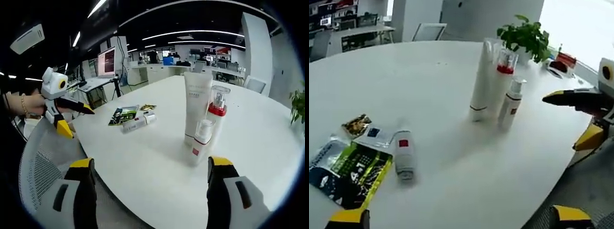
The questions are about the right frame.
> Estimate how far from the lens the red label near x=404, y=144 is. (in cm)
24.8 centimetres.
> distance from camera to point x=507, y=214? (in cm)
20.3 centimetres.
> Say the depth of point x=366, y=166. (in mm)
226 millimetres.
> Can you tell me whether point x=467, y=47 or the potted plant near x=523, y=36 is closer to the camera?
The potted plant near x=523, y=36.
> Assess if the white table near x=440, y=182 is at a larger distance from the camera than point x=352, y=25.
No.
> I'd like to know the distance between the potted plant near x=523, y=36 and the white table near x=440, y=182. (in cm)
101.3 centimetres.
